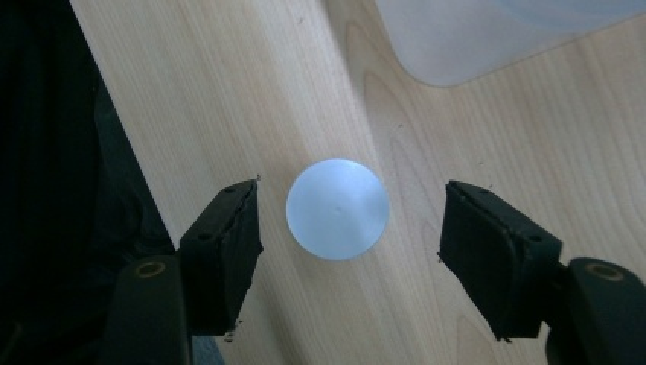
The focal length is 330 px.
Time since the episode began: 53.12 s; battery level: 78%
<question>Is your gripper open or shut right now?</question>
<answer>open</answer>
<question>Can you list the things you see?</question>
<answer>round white object, translucent plastic container, wood-grain surface, dark fabric, gripper fingers</answer>
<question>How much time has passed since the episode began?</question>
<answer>53.12 s</answer>
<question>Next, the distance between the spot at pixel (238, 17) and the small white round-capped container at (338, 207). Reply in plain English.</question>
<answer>The actual distance between the spot at pixel (238, 17) and the small white round-capped container at (338, 207) is close to 11.9 centimetres.</answer>
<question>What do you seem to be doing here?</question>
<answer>I seem to be lining up to pick up the round white object on the table.</answer>
